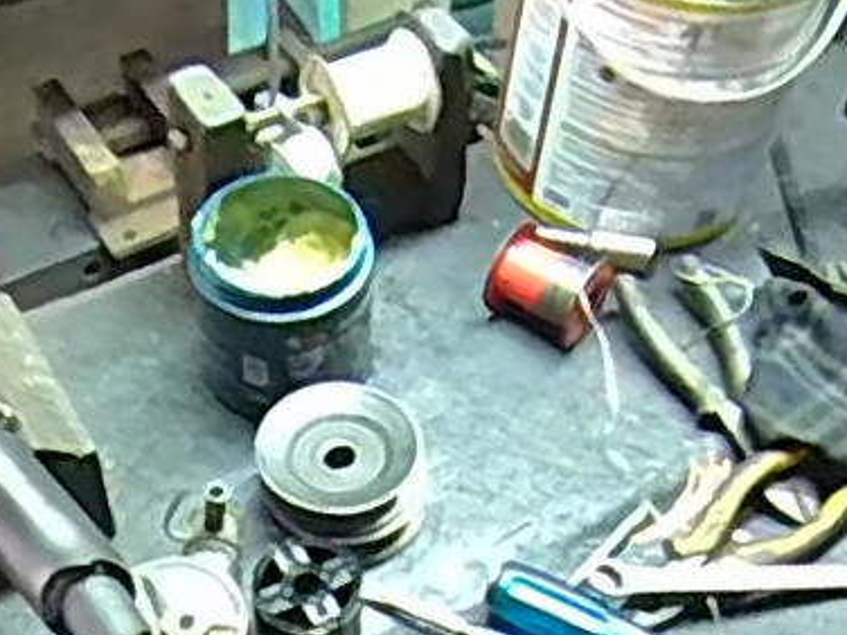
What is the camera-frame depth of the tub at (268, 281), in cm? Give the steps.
Opposite edges: (256, 172), (256, 423)
Actual span parallel to the image plane ≈ 13.2 cm
Span in pixels = 423 - 172 = 251 px
Focal length ≈ 1380 px
Distance from the camera = focal length × actual span / span in pixels = 1380 × 13.2 / 251 = 72.6 cm
